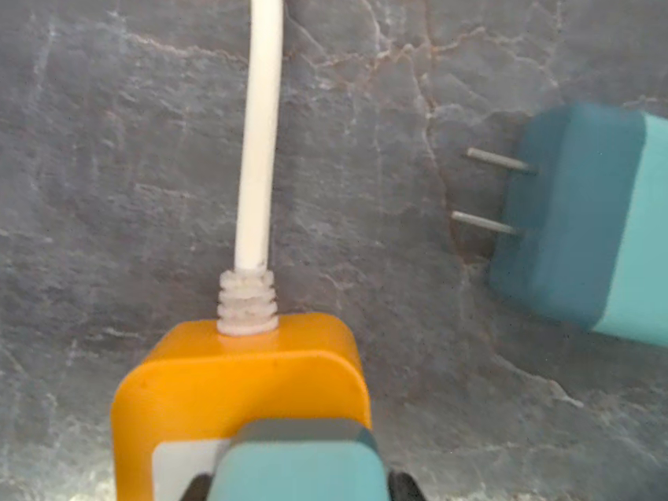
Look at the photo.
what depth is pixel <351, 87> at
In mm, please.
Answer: Roughly 127 mm
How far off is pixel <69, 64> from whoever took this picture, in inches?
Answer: Roughly 4.9 in
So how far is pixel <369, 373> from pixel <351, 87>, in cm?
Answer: Roughly 6.5 cm
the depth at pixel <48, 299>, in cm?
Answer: Roughly 12.8 cm
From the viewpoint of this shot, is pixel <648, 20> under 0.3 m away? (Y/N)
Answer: Y
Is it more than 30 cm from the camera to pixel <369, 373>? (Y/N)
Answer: N
